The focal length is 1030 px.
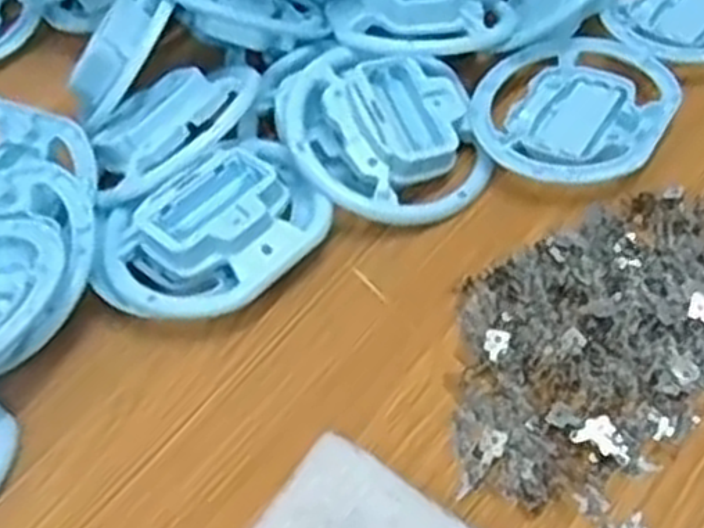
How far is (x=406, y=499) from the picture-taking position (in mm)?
404

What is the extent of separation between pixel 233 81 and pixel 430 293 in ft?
0.521

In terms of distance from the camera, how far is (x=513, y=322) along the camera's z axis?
455 millimetres

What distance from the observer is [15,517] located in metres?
0.455

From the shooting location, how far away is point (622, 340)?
1.425 feet

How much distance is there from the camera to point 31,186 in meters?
0.520

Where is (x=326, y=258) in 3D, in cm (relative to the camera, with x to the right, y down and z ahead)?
(-1.0, -0.3, 50.6)

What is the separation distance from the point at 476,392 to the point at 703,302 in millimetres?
106

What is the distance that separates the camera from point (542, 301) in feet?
1.501

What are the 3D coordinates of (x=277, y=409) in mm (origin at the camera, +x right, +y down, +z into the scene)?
(-30, 62, 465)

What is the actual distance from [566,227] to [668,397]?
4.13 inches

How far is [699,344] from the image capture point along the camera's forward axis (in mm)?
426

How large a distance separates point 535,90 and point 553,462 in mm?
219

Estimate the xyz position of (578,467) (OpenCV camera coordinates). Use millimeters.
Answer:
(90, 81, 404)

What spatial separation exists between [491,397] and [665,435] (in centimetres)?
7.4

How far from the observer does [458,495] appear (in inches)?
16.26

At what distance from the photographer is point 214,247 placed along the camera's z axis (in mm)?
479
